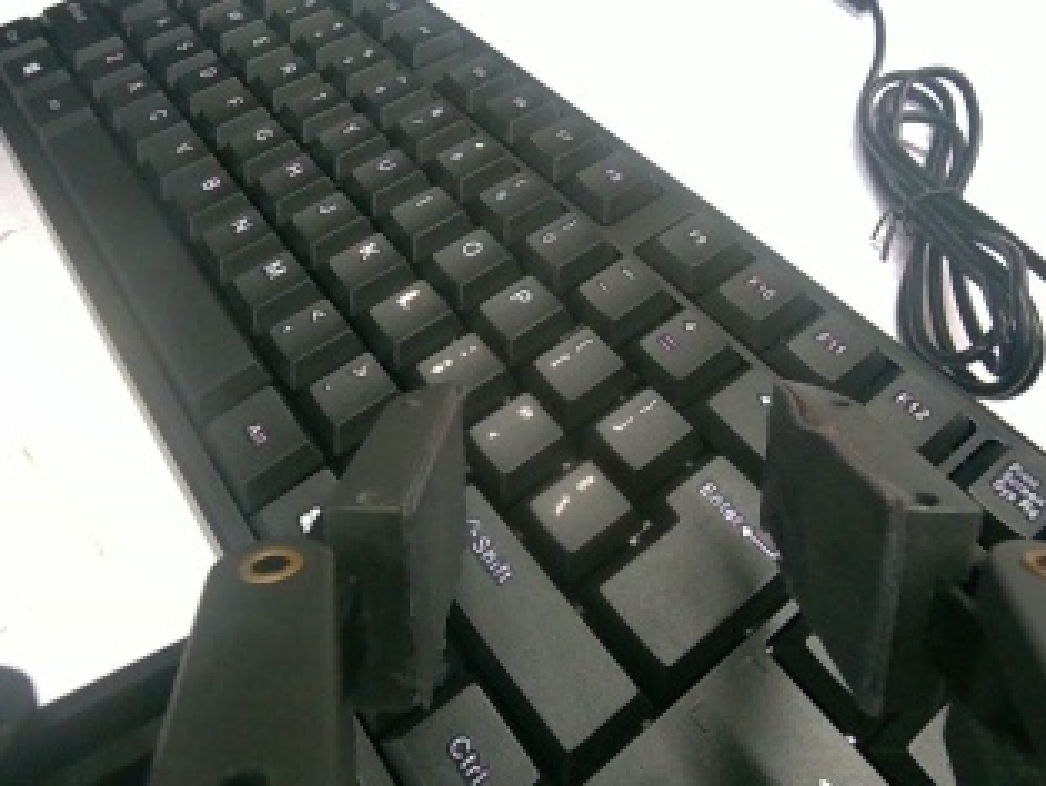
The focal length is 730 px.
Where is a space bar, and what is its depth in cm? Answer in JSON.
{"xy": [218, 374], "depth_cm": 14.7}
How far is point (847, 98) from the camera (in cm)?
22.5
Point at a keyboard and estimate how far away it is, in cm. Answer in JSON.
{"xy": [358, 224], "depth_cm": 16.8}
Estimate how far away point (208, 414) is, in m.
0.14
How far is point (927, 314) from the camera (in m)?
0.17
